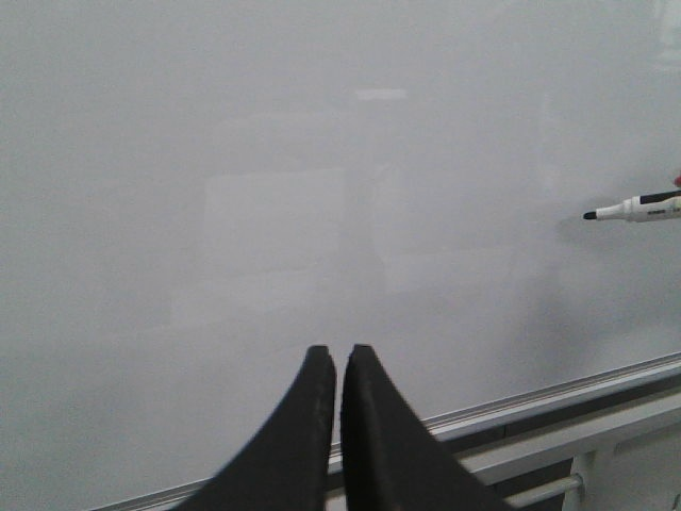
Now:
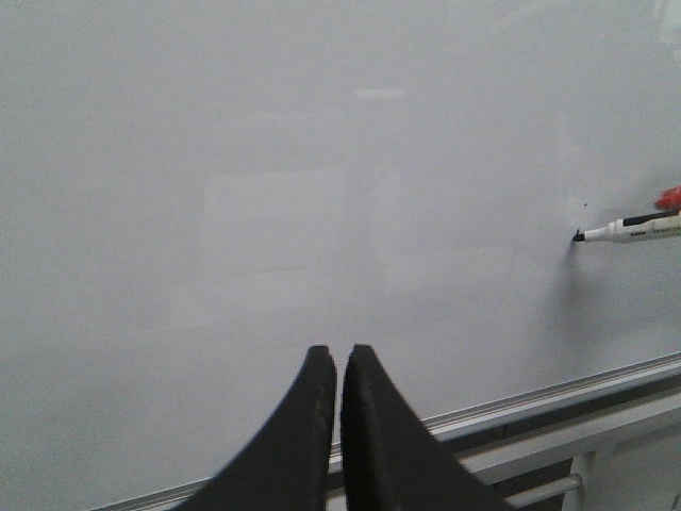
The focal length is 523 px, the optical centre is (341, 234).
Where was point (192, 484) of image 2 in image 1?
[191, 485]
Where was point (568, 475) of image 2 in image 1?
[568, 475]
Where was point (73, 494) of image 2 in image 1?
[73, 495]
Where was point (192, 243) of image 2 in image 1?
[191, 243]
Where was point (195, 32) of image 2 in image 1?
[194, 31]
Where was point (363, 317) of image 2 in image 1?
[363, 317]
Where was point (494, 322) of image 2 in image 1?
[494, 321]
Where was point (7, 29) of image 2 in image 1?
[6, 28]
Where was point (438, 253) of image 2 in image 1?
[438, 253]
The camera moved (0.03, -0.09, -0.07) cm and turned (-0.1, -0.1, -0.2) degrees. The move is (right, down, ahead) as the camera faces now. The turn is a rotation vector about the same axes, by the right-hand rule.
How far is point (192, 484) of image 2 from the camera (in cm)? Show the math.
Match in image 1: (191, 485)
Lens distortion: small
With the camera's turn undone = (191, 485) rotated by (0.1, 0.1, 0.2) degrees = (191, 483)
Parallax in x = 191 - 192 = -1 px, too small to triangulate
Depth ≈ 29.4 cm
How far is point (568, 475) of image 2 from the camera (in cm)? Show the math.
Match in image 1: (568, 475)
Lens distortion: small
With the camera's turn undone = (568, 475) rotated by (0.1, 0.1, 0.2) degrees = (568, 475)
Parallax in x = 568 - 568 = 0 px, too small to triangulate
Depth ≈ 44.0 cm
